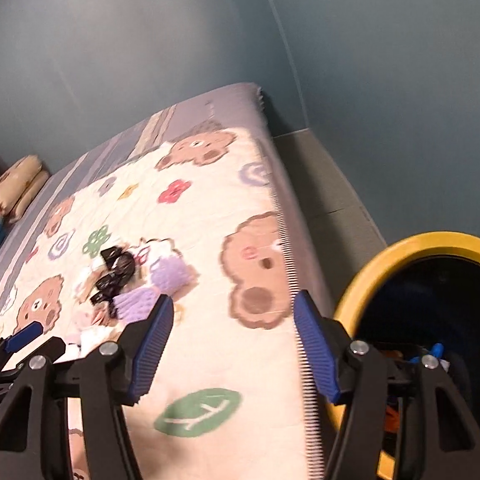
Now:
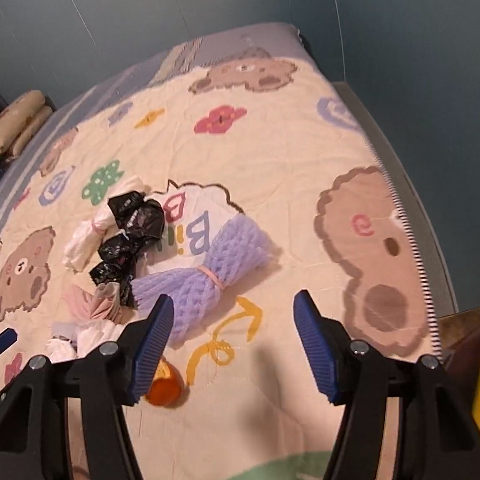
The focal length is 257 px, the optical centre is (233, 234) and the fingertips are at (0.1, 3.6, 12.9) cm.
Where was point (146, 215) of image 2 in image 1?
[124, 260]
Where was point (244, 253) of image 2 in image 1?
[174, 277]
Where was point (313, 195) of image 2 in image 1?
[221, 239]
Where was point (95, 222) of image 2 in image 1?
[93, 268]
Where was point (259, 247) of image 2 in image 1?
[185, 273]
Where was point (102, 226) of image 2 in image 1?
[98, 270]
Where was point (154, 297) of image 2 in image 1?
[127, 306]
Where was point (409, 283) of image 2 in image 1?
[277, 284]
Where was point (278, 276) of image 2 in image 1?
[196, 288]
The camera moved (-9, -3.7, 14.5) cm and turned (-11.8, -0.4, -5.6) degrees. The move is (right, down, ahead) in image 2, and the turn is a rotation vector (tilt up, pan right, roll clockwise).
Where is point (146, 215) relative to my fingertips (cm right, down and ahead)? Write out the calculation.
Match in image 1: (124, 260)
Lens distortion: too large to triangulate
Depth ≈ 26.0 cm
Right of the camera ≈ -9.2 cm
Down from the camera ≈ -2.0 cm
From the fingertips = (right, down, depth) - fingertips = (-9.2, -2.0, 26.0) - (0.1, 3.6, 12.9) = (-9.3, -5.6, 13.1) cm
Between the fingers? no
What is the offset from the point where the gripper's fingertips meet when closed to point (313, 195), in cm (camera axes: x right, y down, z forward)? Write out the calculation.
Match in image 1: (221, 239)
Lens distortion: small
With the camera's turn undone = (221, 239) rotated by (11.8, 0.4, 5.6) degrees = (225, 184)
Disparity in x = 225 - 313 = -88 px
Pixels from centre = 225 - 233 = -8 px
Depth = (focal length * move right - pixels from centre * move ahead) / disparity = (257 * (-9) - (-8) * 14.5) / (-88) = (-2313 - (-116)) / (-88) = -2197 / (-88) = 25.0 cm
Right of the camera ≈ 8.1 cm
Down from the camera ≈ -3.9 cm
From the fingertips = (right, down, depth) - fingertips = (8.1, -3.9, 25.0) - (0.1, 3.6, 12.9) = (8.0, -7.5, 12.1) cm
Between the fingers? no
